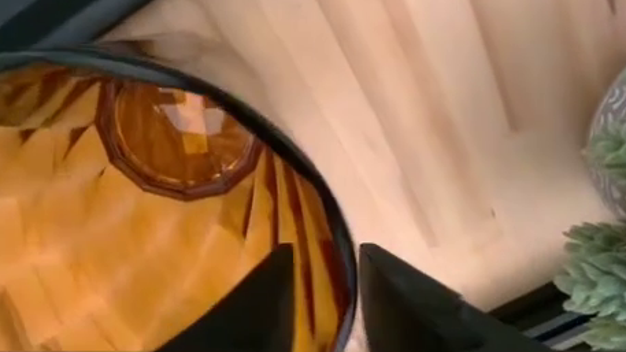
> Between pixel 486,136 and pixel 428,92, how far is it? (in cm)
3.7 centimeters
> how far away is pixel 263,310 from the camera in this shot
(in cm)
6.9 centimeters
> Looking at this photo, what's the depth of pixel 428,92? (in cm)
18.9 centimeters
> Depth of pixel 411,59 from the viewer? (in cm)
18.2 centimeters
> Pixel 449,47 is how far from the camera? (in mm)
183 millimeters
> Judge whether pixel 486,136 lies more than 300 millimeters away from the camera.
No
